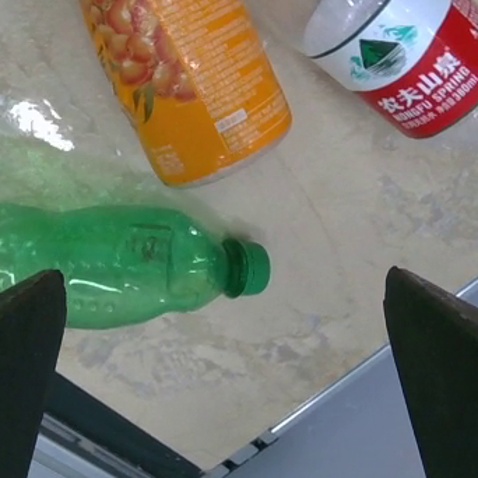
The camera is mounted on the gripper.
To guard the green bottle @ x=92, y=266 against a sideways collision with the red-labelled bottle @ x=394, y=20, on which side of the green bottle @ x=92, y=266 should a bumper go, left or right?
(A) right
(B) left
(A) right
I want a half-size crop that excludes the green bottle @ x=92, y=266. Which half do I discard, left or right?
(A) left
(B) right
(A) left
